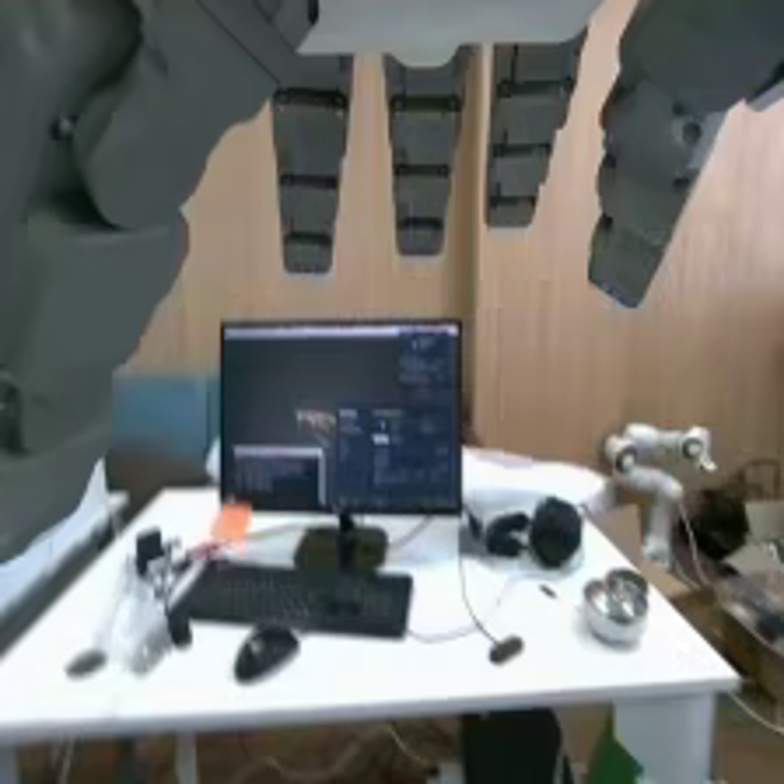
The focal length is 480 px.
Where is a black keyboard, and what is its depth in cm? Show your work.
Position in the image: (344, 603)
Edge pixels: (195, 590), (408, 607)
Size in the image = √((408 − 195)² + (607 − 590)²) = 214 px
Actual size ≈ 41.4 cm
Depth = focal length × actual size / size in the image = 480 × 41.4 / 214 = 92.9 cm
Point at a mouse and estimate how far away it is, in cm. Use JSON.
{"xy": [264, 652], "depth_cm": 76.2}
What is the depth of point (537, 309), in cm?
254.7
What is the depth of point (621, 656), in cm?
78.7
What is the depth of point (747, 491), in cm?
279.0
